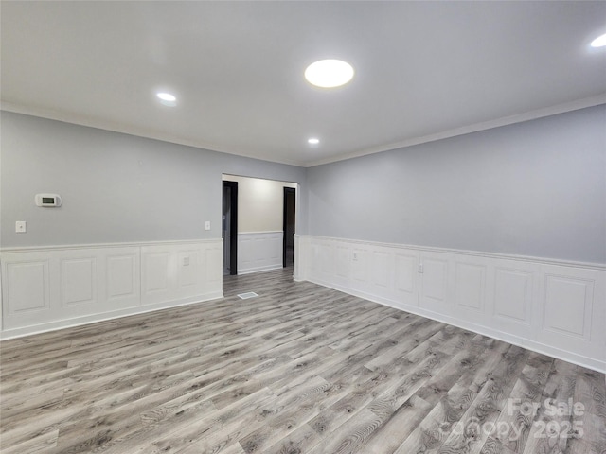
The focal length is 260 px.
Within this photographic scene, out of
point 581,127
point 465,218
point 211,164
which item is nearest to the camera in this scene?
point 581,127

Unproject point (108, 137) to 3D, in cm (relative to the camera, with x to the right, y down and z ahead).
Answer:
(-255, -117, 342)

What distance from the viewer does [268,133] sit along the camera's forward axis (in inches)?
143

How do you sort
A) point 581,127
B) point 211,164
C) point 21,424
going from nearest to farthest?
point 21,424, point 581,127, point 211,164

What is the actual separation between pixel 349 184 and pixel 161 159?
3.09 meters

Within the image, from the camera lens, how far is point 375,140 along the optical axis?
391 centimetres

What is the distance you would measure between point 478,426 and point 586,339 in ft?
5.81

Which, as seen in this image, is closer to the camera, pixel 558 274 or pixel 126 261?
pixel 558 274

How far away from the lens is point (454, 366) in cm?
248

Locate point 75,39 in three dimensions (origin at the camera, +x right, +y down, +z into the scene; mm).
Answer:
(-1519, -1254, 1741)

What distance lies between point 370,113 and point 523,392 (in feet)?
9.51

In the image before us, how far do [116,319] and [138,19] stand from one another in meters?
3.44

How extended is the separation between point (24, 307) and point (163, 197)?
1.97 metres

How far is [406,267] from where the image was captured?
3979 millimetres

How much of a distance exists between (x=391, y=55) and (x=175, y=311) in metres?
3.96

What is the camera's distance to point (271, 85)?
7.52ft

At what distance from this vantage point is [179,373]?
231 cm

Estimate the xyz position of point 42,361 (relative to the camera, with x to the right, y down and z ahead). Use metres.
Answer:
(-2.46, 1.27, 2.46)

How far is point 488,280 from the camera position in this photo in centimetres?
318

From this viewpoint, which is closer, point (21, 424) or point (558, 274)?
point (21, 424)

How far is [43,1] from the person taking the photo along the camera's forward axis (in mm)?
1435

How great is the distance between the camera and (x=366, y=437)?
167cm

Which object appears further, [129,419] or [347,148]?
[347,148]
